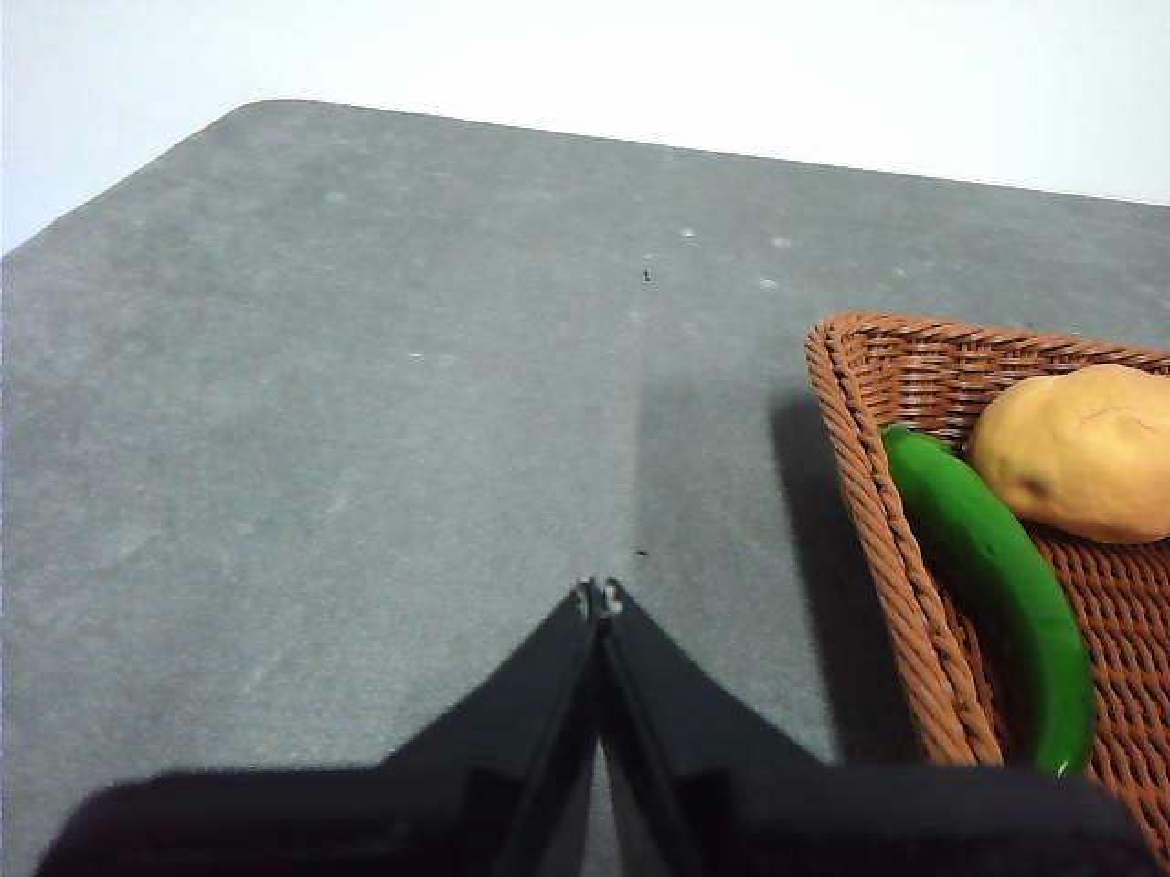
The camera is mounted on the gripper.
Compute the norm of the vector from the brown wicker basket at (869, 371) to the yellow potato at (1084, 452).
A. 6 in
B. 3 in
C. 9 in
B
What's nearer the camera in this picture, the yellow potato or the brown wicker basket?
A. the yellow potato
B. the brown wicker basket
A
